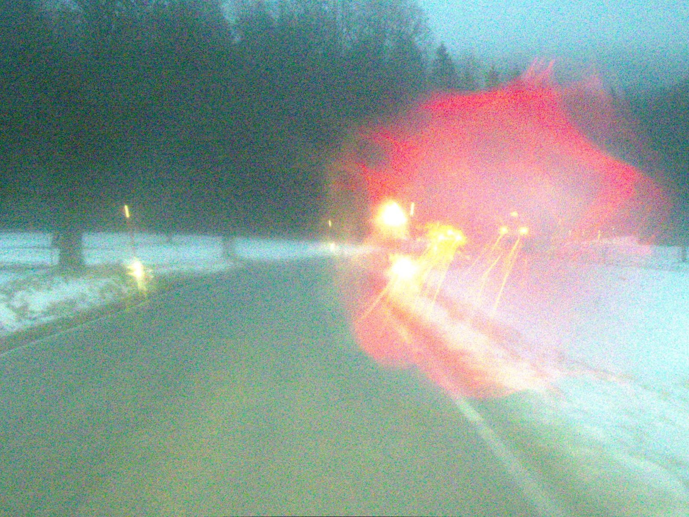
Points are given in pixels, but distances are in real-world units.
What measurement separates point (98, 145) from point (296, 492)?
117 feet

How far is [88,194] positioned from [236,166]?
31.6 metres

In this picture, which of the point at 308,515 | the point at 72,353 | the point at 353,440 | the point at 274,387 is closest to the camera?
the point at 308,515

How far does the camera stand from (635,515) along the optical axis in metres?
8.25

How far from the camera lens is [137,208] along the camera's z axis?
123 feet

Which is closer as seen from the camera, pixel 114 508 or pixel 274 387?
pixel 114 508

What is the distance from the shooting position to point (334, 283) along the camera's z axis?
5689 cm

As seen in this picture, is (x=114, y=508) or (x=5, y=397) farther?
(x=5, y=397)

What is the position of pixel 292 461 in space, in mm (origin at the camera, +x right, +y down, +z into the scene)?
(-339, 1318, 9640)

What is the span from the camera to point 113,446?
10.1 m

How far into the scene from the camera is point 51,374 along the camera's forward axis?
49.1 ft

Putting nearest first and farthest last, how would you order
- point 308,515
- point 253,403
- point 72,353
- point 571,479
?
point 308,515
point 571,479
point 253,403
point 72,353

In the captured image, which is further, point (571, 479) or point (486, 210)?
point (486, 210)

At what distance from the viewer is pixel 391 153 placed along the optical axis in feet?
186

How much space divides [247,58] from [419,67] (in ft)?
47.6

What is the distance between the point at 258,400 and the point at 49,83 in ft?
121

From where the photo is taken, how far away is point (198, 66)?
4328 centimetres

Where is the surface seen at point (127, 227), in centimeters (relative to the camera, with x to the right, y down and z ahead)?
(-555, -79, 3766)

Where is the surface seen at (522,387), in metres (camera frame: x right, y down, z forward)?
(1.76, 1.26, 14.54)

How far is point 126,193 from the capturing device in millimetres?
37611

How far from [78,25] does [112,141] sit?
4.82 meters

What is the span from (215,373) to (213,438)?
471 cm

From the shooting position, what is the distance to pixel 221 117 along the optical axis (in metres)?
76.0
